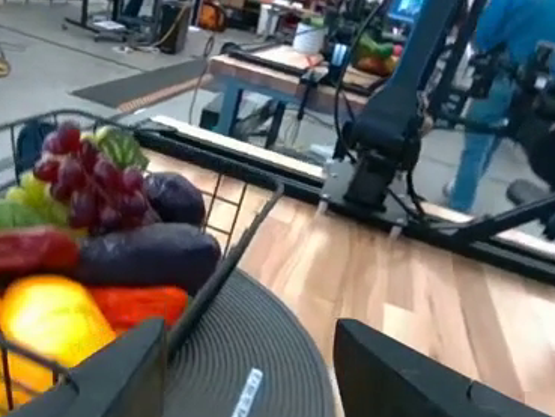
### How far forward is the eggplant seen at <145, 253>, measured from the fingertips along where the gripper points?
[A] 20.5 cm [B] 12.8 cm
[A]

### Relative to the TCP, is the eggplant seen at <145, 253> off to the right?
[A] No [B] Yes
[A]

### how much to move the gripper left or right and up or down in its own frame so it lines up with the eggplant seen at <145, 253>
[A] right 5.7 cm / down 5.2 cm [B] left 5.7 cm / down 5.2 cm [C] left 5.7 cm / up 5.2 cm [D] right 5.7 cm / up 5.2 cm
[B]

